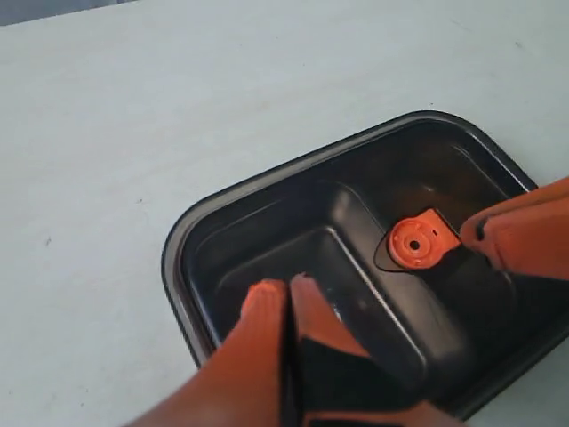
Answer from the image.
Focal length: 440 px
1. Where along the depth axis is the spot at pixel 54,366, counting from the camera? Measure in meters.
The spot at pixel 54,366 sits about 0.262 m away.
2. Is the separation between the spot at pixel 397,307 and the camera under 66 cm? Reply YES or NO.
YES.
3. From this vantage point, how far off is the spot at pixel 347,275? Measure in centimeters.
Approximately 29.9 cm.
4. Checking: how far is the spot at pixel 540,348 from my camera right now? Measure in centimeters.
Looks like 25.9 cm.
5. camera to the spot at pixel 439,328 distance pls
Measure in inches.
Estimated at 11.2 in.
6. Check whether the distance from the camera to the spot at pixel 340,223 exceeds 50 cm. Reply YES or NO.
NO.
